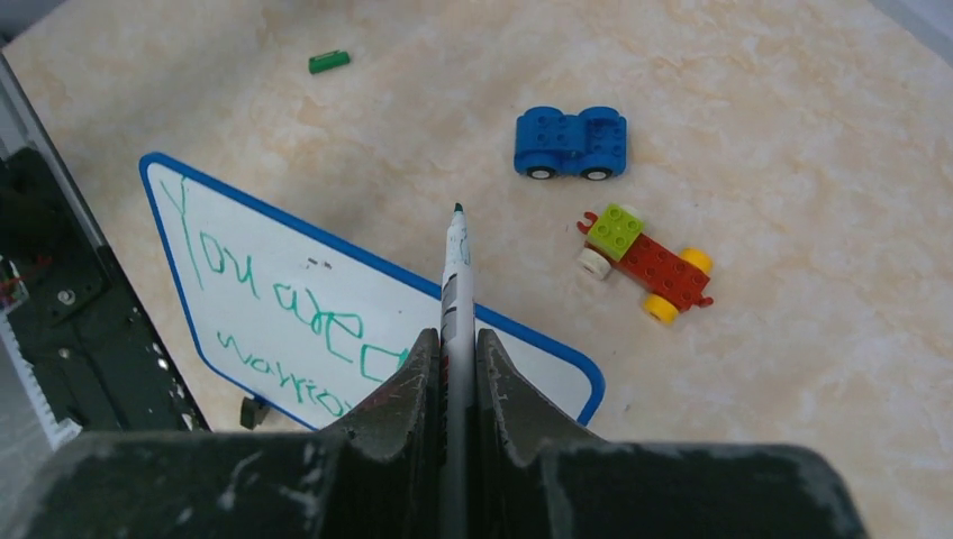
Side to side, the width of the blue toy car is about 5 centimetres.
In the real world, the longest dimension of the blue toy car is about 9 centimetres.
Between the whiteboard and the marker at (457, 322), the one more in the foreground is the marker.
The direct distance between the marker at (457, 322) and the whiteboard at (309, 314) works out to 19 centimetres.
The blue toy car appears at a camera distance of 40 centimetres.
